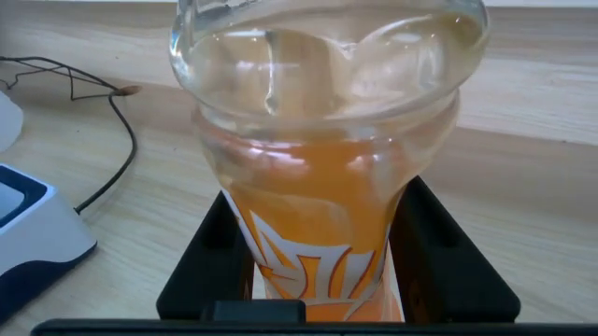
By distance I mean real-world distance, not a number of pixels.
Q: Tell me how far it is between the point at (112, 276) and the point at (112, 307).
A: 0.030 m
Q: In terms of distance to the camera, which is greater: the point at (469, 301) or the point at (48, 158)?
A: It's the point at (48, 158).
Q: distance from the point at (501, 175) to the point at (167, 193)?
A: 0.361 m
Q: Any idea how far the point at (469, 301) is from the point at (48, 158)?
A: Around 0.508 m, point to point.
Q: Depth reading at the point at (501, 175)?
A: Close to 0.329 m.
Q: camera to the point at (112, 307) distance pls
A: Depth: 0.229 m.
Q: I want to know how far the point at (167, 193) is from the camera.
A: I'd say 0.336 m.
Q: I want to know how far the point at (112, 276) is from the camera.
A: Estimated at 0.252 m.
